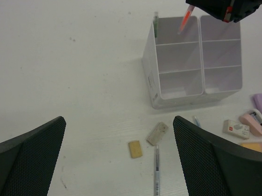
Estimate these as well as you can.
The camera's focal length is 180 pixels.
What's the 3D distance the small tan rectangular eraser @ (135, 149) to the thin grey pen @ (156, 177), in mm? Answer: approx. 73 mm
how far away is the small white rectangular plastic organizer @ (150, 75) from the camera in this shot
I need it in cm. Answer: approx. 40.9 cm
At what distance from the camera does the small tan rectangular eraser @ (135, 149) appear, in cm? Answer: approx. 37.8 cm
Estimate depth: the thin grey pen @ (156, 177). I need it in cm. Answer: approx. 37.2 cm
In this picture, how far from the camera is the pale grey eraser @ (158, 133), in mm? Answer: approx. 396 mm
